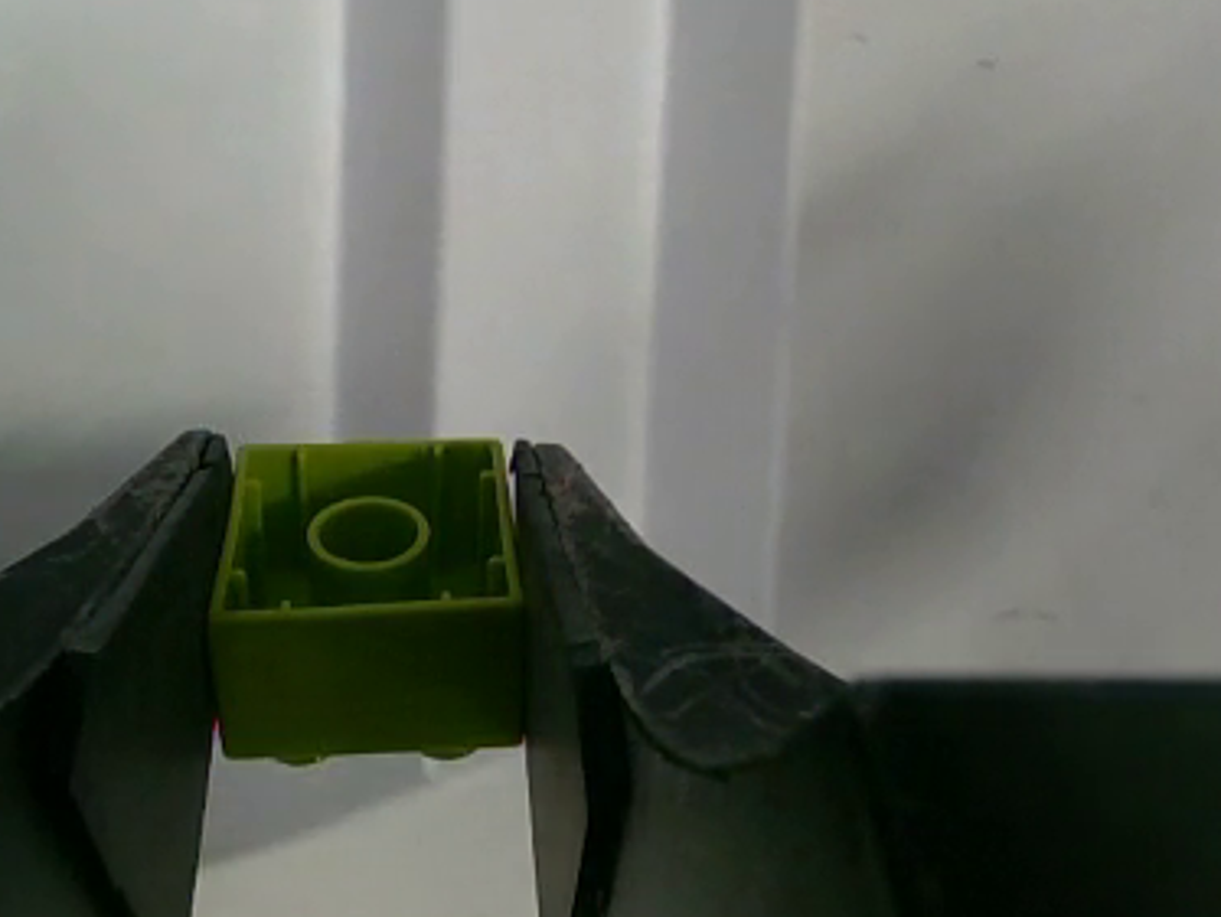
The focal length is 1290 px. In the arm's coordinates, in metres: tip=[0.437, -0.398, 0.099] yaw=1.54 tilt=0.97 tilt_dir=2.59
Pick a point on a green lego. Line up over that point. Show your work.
Green lego: pixel (364, 621)
Spot straight below the gripper: (376, 469)
Error right in the picture ≈ -0.014 m
Error up in the picture ≈ -0.010 m
Picture right, in the arm's axes = (cos(yaw), sin(yaw)) = (cos(1.54), sin(1.54)) = (0.031, 1.000)
Picture up, in the arm's axes = (-sin(yaw), cos(yaw)) = (-1.000, 0.031)
Move = error right * picture right + error up * picture up = -0.014 * (0.031, 1.000) + (-0.010) * (-1.000, 0.031) = (0.010, -0.014) m
New position = tip + move = (0.437, -0.398) + (0.010, -0.014) = (0.447, -0.412) m
Distance to move = sqrt(0.010^2 + (-0.014)^2) = 0.017 m
Lined up before moving (within 0.02 m)? 0.017 < 0.02, so yes
